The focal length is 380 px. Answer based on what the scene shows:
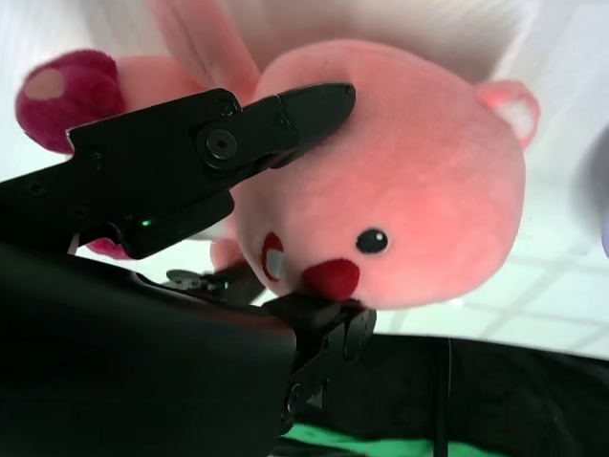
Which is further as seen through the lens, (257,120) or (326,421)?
(326,421)

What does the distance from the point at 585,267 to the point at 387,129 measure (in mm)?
242

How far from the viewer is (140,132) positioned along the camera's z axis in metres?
0.073

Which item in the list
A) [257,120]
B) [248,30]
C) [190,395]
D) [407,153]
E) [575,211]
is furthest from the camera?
[575,211]

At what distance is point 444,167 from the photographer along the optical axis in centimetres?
12.1

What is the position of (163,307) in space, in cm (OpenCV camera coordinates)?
(-2.4, 1.3, 6.3)

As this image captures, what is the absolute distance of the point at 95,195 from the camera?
68mm

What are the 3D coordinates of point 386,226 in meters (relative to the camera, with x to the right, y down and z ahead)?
(0.027, -0.001, 0.125)

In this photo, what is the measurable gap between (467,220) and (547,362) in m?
0.709

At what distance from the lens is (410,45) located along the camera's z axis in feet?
0.524

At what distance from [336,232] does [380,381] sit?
2.165 ft

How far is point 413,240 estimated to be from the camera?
126mm

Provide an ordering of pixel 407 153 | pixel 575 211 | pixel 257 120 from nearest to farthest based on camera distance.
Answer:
1. pixel 257 120
2. pixel 407 153
3. pixel 575 211

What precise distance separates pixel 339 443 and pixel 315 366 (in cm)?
66.1

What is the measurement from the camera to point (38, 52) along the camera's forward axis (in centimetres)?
19.3

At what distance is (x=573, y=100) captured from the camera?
16.7cm

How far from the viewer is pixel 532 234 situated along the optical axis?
25.1 cm

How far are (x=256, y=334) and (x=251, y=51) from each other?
144mm

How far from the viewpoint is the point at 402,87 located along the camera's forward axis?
122mm

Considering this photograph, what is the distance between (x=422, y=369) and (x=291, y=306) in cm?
68.8

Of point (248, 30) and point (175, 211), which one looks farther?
point (248, 30)

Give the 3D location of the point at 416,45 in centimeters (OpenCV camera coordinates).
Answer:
(4.8, -7.8, 15.9)

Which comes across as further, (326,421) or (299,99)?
(326,421)
